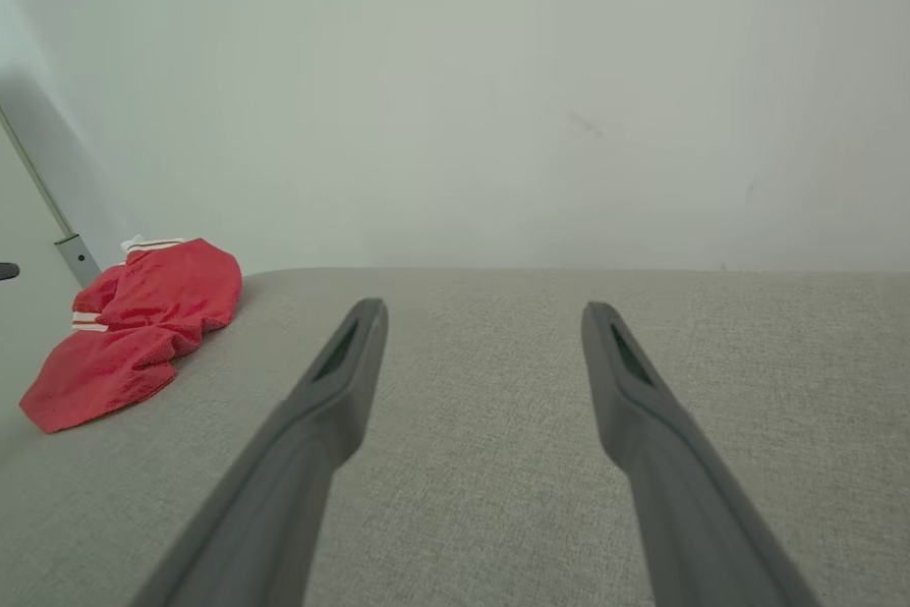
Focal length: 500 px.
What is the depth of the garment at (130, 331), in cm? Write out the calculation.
True size ≈ 20.5 cm
Endpoints: (36, 425), (216, 246)
Size in the image = sqrt((216 - 36)^2 + (425 - 246)^2) = 254 px
Distance from the camera = focal length * true size / size in the image = 500 * 20.5 / 254 = 40.4 cm
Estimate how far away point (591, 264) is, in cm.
61.0
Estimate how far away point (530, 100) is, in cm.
54.9
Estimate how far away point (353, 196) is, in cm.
72.5
